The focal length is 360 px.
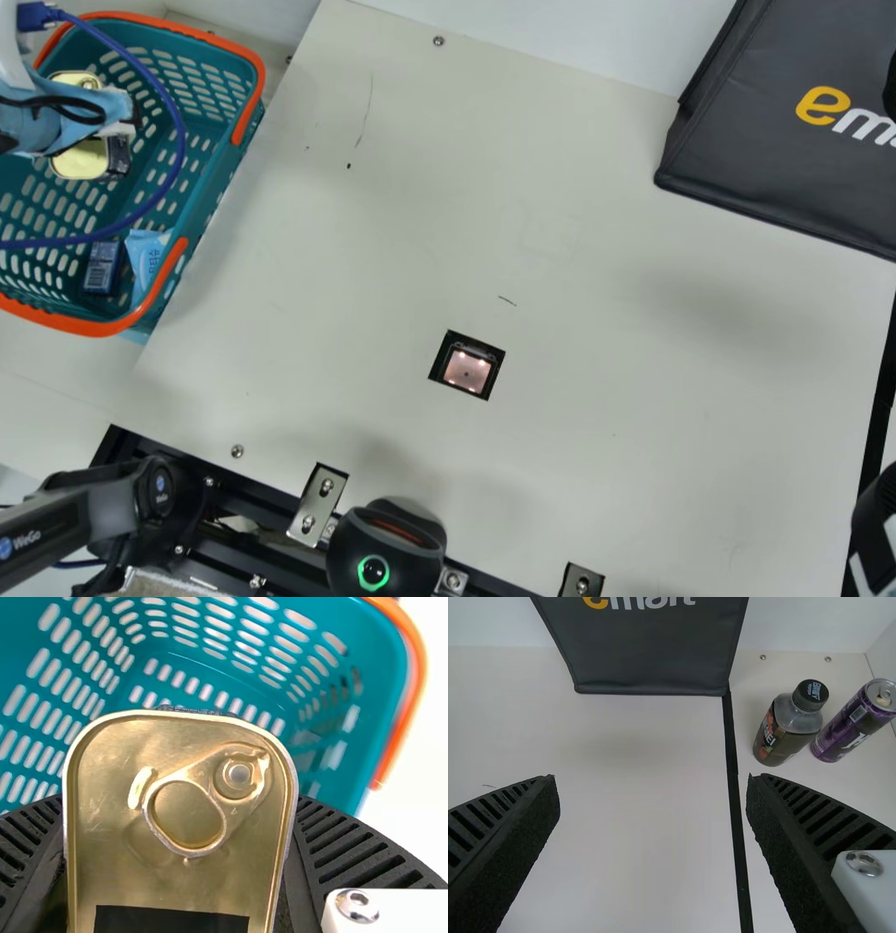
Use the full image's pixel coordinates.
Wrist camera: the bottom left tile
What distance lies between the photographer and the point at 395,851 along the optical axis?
0.282 ft

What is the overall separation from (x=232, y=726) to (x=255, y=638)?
0.275 meters

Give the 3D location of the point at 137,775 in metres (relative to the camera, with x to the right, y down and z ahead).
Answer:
(-0.022, 0.003, 0.089)

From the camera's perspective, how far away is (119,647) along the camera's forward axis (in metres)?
0.367

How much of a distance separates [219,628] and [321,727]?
0.453ft

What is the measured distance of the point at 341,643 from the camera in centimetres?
28.4

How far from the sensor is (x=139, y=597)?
13.12 inches

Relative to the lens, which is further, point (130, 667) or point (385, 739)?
point (130, 667)

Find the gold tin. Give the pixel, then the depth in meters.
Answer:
[179, 874], 0.094 meters

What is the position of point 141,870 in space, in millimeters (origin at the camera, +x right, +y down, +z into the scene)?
(-22, 27, 93)

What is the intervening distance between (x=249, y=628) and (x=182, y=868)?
0.284m

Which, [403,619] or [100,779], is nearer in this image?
[100,779]

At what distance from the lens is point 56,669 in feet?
0.960

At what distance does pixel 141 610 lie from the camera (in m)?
0.351

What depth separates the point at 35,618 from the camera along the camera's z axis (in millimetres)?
246

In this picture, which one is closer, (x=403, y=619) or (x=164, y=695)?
(x=403, y=619)

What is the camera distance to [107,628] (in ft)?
1.091

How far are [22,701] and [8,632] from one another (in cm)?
5.9
